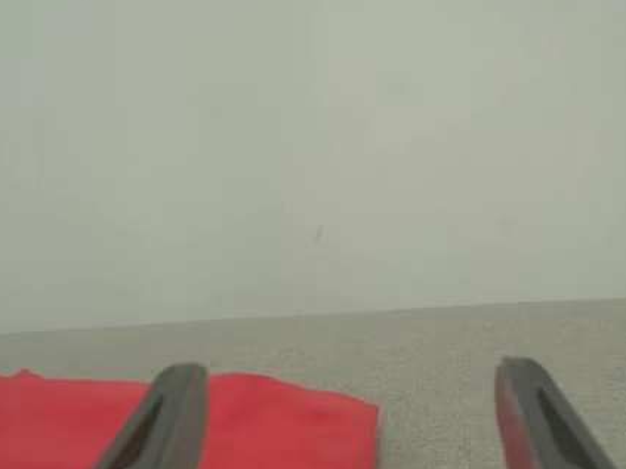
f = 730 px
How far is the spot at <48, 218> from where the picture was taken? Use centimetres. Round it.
Around 76 cm.
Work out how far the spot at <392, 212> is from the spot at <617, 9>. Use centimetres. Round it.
Around 25 cm.
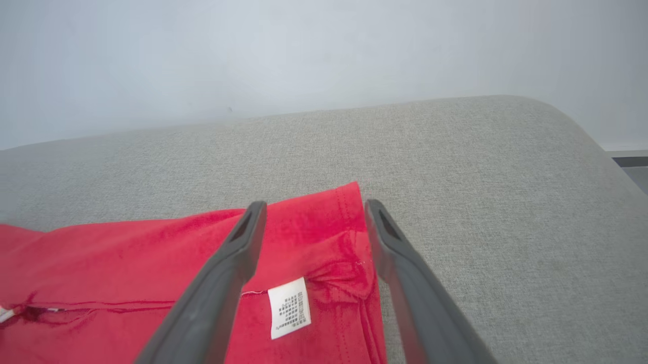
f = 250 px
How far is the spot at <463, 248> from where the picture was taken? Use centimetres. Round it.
Around 16 cm.
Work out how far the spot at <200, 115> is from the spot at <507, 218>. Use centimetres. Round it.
Around 59 cm.
